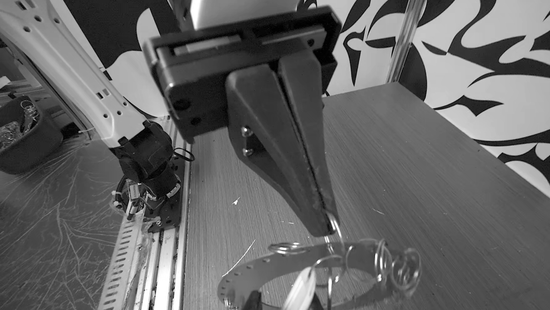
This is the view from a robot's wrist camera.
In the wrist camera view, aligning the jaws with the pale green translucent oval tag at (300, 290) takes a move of 0.8 cm to the right and 1.0 cm up.
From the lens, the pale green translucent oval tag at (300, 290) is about 8.7 cm away.
